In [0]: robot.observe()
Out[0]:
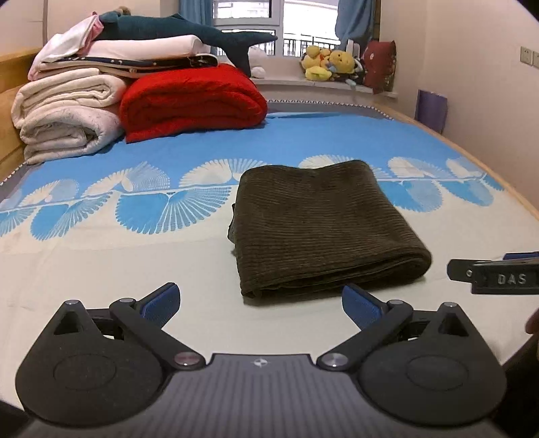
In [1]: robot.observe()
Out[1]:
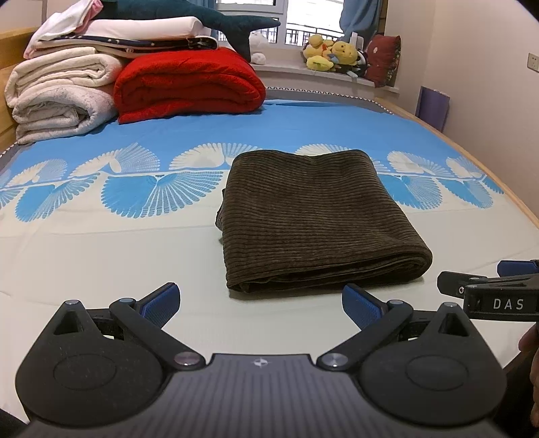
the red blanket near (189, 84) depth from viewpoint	87.3 cm
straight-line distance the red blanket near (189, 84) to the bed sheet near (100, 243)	76.6 cm
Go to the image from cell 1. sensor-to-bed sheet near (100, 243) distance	41.4 cm
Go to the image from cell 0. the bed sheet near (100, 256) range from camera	45.7 cm
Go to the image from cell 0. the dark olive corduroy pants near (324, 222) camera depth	47.0 cm
